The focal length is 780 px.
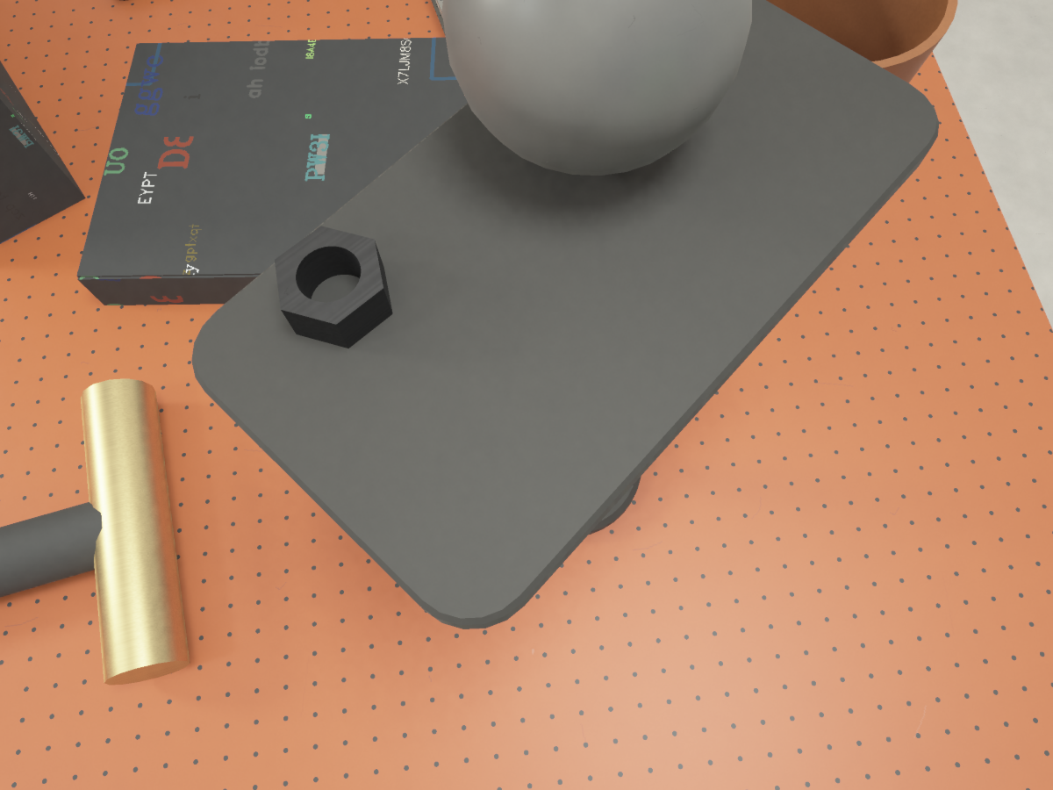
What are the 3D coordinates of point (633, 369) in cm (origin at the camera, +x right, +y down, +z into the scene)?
(2.0, -0.5, 14.9)

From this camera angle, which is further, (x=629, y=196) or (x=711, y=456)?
(x=711, y=456)

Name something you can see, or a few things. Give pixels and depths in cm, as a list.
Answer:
- hammer (114, 537): 27.7 cm

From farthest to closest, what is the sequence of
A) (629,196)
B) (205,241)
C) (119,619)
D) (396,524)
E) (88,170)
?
1. (88,170)
2. (205,241)
3. (119,619)
4. (629,196)
5. (396,524)

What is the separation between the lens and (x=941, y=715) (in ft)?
0.897

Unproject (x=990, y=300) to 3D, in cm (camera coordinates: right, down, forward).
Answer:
(20.0, -4.1, 33.7)

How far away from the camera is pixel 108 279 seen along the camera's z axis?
1.067ft

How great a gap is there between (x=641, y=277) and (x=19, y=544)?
0.249 metres

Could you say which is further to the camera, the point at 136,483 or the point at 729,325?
the point at 136,483

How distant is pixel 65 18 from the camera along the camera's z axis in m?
0.415

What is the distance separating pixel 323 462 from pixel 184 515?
194 millimetres

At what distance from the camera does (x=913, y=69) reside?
25.2cm

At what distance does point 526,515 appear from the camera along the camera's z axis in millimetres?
138

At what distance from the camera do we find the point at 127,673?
0.263 m

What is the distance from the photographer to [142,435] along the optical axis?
0.977 ft

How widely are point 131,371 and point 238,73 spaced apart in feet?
0.489

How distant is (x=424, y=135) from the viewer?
350 millimetres

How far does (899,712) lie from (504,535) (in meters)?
0.211
